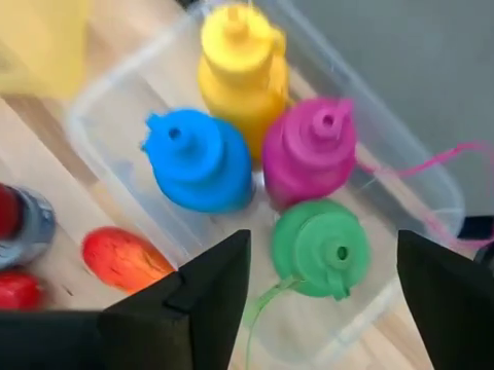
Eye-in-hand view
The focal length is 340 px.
If the green bottle at [320, 248] rolls and bumps the blue bottle at [195, 147], does the blue bottle at [195, 147] get pushed right or left as the camera sees it?
[a] right
[b] left
Answer: [b] left
From the camera's viewpoint, should the blue bottle at [195, 147] be moved left or right to close the sideways gap to the green bottle at [320, 248]?
[a] right
[b] left
Answer: [a] right
In top-left-origin pixel coordinates, would checking whether the y of the yellow bottle at [243, 66] exceeds the y of the green bottle at [320, 248] return true?
[a] yes
[b] no
Answer: [b] no
If the photo were read like a map with north at the top, which of the yellow bottle at [243, 66] or the green bottle at [320, 248] would be further north?
[a] the green bottle
[b] the yellow bottle
Answer: [b] the yellow bottle
